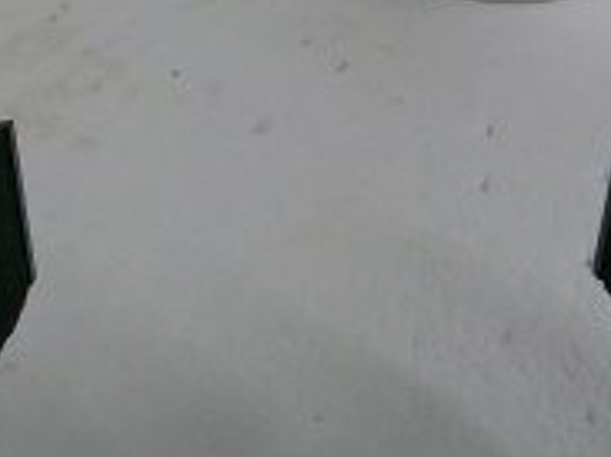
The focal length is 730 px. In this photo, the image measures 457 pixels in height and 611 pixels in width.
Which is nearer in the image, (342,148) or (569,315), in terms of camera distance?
(569,315)

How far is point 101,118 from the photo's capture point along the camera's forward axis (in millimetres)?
178

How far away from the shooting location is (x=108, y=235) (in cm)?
15.4

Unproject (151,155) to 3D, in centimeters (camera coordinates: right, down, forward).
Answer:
(-3.7, -1.8, 17.0)

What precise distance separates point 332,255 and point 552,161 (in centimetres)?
6.0

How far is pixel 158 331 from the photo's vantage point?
0.139 metres

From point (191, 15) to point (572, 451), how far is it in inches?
5.96

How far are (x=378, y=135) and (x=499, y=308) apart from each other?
54 mm

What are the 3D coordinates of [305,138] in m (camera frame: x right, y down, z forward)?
(0.000, -0.022, 0.176)

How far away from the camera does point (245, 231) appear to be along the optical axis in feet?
0.513

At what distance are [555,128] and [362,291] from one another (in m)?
0.071

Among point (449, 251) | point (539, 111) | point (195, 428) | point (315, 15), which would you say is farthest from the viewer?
point (315, 15)

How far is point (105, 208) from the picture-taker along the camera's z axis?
15.9cm

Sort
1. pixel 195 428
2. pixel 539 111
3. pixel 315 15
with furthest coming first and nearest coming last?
pixel 315 15, pixel 539 111, pixel 195 428

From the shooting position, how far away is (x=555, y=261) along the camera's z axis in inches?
6.07

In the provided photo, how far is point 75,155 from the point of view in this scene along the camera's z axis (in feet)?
0.556

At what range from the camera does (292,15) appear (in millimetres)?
210

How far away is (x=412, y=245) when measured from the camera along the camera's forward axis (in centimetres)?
15.5

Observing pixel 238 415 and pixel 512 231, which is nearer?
pixel 238 415

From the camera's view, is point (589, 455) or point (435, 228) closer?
point (589, 455)

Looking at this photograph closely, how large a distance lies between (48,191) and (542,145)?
0.117m

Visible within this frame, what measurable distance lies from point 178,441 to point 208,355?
0.017 metres

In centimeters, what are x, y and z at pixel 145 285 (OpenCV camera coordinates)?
(-3.3, 1.1, 14.6)
